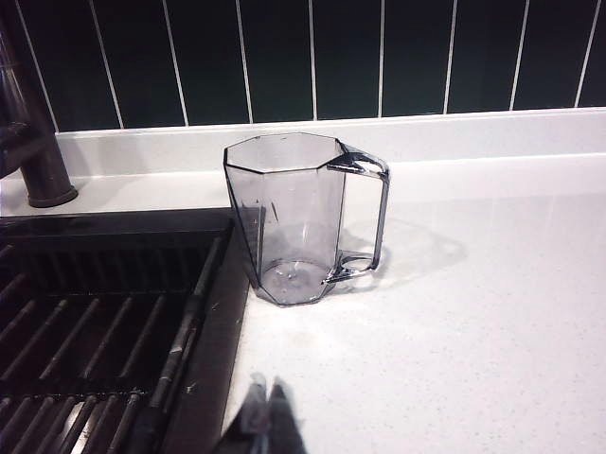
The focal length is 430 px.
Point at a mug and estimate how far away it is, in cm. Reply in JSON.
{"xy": [298, 218], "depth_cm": 26.4}
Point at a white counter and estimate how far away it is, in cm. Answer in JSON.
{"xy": [473, 313], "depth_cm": 28.3}
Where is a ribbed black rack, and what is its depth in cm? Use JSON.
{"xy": [86, 351], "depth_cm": 35.8}
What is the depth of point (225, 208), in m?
0.430
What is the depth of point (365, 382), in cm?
23.6
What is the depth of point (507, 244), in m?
0.356
